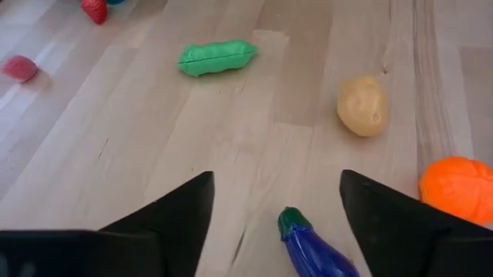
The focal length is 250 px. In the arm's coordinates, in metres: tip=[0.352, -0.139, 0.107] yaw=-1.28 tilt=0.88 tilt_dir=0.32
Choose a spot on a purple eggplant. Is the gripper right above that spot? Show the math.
Purple eggplant: pixel (319, 261)
Where the gripper would land: (266, 229)
Offset right in the picture ≈ 0.033 m
Offset up in the picture ≈ -0.027 m
Picture right, in the arm's axes = (cos(yaw), sin(yaw)) = (cos(-1.28), sin(-1.28)) = (0.287, -0.958)
Picture up, in the arm's axes = (-sin(yaw), cos(yaw)) = (0.958, 0.287)
Move = offset right × picture right + offset up × picture up = 0.033 × (0.287, -0.958) + (-0.027) × (0.958, 0.287) = (-0.016, -0.039) m
New position = tip + move = (0.352, -0.139) + (-0.016, -0.039) = (0.336, -0.178) m
Distance to move = √((-0.016)² + (-0.039)²) = 0.042 m
Lined up (within 0.02 m)? 0.042 ≥ 0.02, so no
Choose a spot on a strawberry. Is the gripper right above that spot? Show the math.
Strawberry: pixel (96, 12)
Where the gripper would land: (266, 229)
Offset right in the picture ≈ -0.221 m
Offset up in the picture ≈ 0.282 m
Picture right, in the arm's axes = (cos(yaw), sin(yaw)) = (cos(-1.28), sin(-1.28)) = (0.287, -0.958)
Picture up, in the arm's axes = (-sin(yaw), cos(yaw)) = (0.958, 0.287)
Move = offset right × picture right + offset up × picture up = -0.221 × (0.287, -0.958) + 0.282 × (0.958, 0.287) = (0.207, 0.293) m
New position = tip + move = (0.352, -0.139) + (0.207, 0.293) = (0.559, 0.154) m
Distance to move = √(0.207² + 0.293²) = 0.359 m
Lined up (within 0.02 m)? 0.359 ≥ 0.02, so no
